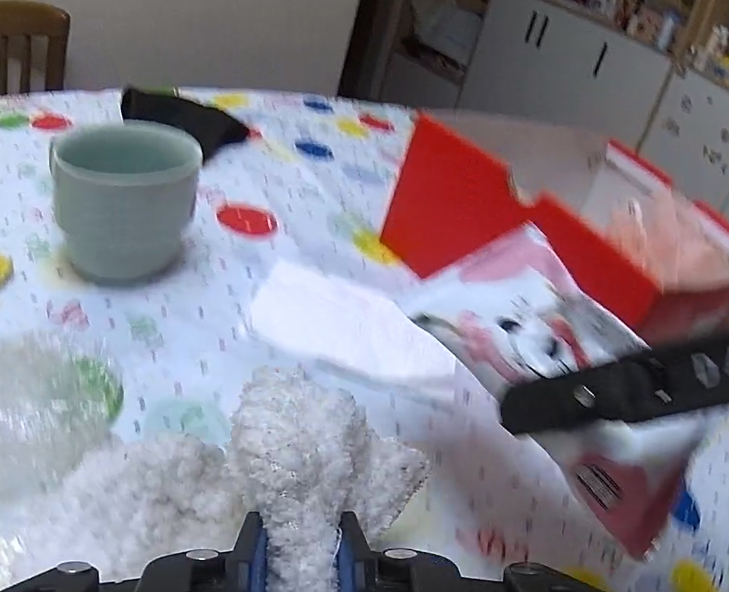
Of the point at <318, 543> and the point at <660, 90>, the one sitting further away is the point at <660, 90>.
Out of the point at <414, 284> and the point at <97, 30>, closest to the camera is the point at <414, 284>.
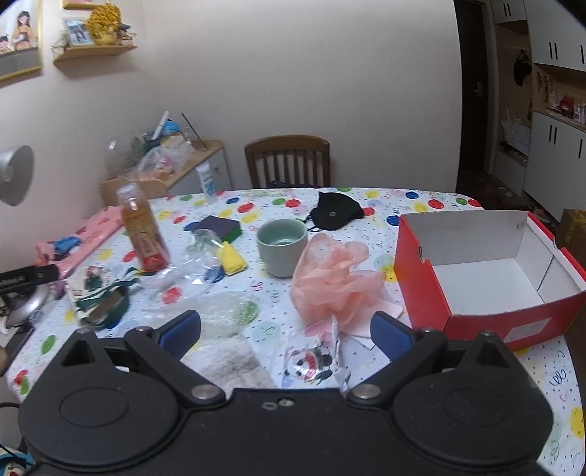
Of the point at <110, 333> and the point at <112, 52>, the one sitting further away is the point at <112, 52>.
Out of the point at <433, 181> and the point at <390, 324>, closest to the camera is the point at <390, 324>.
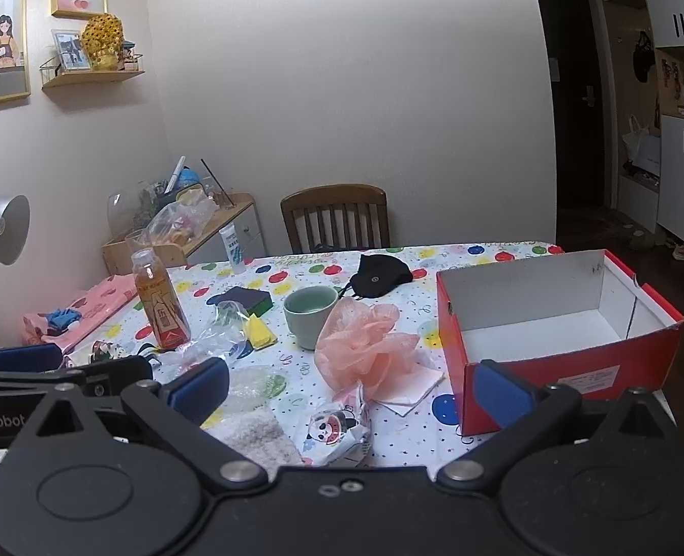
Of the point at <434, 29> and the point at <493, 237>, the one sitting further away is the point at <493, 237>.
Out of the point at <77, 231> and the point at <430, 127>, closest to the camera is the point at <77, 231>.
